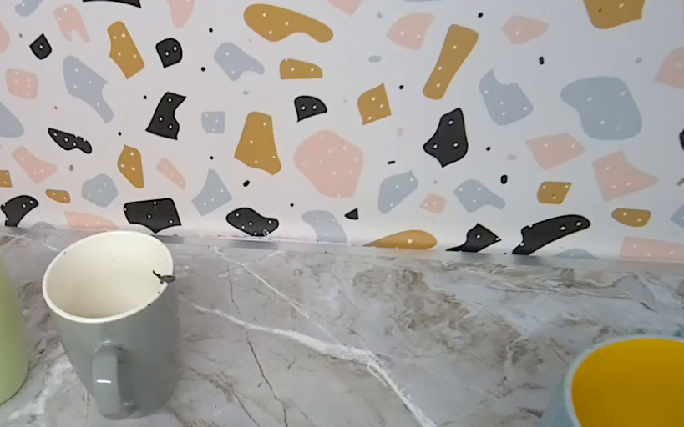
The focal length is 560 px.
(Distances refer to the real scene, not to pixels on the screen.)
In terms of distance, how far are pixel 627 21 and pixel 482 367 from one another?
23.1 cm

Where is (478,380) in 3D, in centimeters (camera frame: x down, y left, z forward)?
(10.7, -8.7, 40.7)

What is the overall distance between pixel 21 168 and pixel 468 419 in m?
0.451

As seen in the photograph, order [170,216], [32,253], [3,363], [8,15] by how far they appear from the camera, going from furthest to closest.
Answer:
[170,216], [32,253], [8,15], [3,363]

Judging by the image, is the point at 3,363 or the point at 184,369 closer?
the point at 3,363

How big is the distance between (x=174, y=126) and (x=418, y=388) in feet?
0.942

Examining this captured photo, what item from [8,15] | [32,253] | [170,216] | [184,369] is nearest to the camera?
[184,369]

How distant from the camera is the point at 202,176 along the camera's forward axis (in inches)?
20.53

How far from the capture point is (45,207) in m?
0.537

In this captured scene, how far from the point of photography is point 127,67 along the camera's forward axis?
47.0 cm

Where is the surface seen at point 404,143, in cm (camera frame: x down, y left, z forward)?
(-5.0, -4.3, 50.6)

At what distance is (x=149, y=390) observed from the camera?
32.9 centimetres

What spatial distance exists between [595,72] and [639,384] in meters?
0.251

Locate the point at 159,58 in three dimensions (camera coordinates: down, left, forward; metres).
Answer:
(-0.119, 0.152, 0.468)

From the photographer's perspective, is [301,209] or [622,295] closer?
[622,295]

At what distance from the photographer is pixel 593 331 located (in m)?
0.456

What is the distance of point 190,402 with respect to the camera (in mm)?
367

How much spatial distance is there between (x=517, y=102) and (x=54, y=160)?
39.7 centimetres

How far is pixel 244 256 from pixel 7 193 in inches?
10.47

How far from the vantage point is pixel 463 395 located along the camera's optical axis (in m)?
0.397

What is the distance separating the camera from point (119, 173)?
0.519m

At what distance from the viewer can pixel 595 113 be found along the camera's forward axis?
1.623 ft
